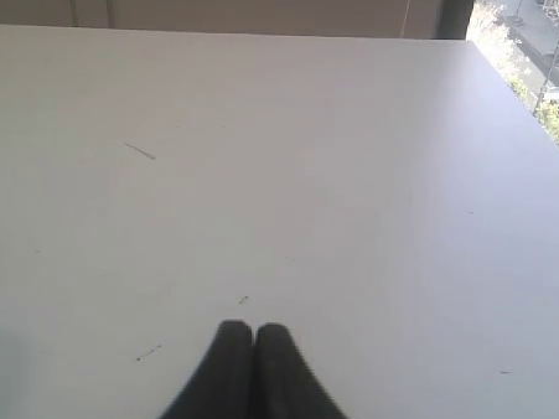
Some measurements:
Which is the far one, pixel column 347, row 382 or pixel column 46, row 179?
A) pixel column 46, row 179
B) pixel column 347, row 382
=> A
Camera distance of pixel column 22, row 246?
A) 36.7 cm
B) 61.1 cm
=> A
How far is pixel column 197, row 335 from pixel column 347, row 382?
A) 1.2 cm
B) 4.2 cm
C) 2.2 cm
D) 7.9 cm
=> D
Pixel column 365, row 195: less than 90 cm from camera?
A) No
B) Yes
=> B
Between pixel column 205, row 272 and pixel column 365, row 195, how far is it?
A) 21.1 cm
B) 13.3 cm
=> B
pixel column 197, row 335 or pixel column 151, row 138 nearer to camera
A) pixel column 151, row 138
B) pixel column 197, row 335
=> B
What depth would a depth sensor at the camera report for pixel column 205, row 272?
A) 35.5 cm
B) 63.6 cm
C) 203.7 cm
D) 113.8 cm
=> A
Estimate the distance that separates pixel column 22, row 246 and pixel column 151, row 138.
A) 3.9 cm
B) 2.0 cm
C) 7.5 cm
D) 14.4 cm
=> D
